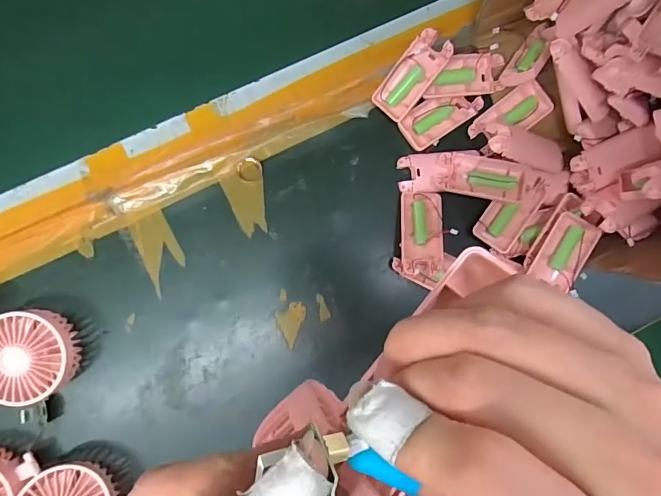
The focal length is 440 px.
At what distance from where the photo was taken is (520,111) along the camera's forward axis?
1.583 feet

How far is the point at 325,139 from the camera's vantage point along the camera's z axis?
0.50m

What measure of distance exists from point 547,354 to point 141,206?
0.46m

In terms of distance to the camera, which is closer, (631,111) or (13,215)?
(631,111)

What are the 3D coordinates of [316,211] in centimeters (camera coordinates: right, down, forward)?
(-1.5, -4.1, 50.0)

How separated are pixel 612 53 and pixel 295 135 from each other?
1.033 feet

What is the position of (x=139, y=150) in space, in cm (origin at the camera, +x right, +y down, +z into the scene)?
(-19.6, -10.1, 47.3)

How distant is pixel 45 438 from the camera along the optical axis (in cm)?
47.8

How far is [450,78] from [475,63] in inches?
1.19

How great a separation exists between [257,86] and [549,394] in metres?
0.44

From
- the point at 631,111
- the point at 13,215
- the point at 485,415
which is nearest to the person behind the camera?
the point at 485,415

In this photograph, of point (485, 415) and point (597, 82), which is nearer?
point (485, 415)

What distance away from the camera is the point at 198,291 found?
489 mm

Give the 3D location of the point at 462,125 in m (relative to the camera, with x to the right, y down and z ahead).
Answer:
(0.148, -0.137, 0.486)

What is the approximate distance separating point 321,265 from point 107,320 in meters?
0.23

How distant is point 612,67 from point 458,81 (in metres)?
0.16

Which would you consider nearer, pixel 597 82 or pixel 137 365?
pixel 597 82

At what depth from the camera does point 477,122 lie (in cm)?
48.6

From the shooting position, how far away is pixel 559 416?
4.13 inches

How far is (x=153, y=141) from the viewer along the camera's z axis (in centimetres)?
47.2

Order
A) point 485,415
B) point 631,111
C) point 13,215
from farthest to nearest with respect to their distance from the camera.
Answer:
point 13,215
point 631,111
point 485,415

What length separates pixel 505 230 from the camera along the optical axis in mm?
474

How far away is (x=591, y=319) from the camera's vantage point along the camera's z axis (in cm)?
12.4
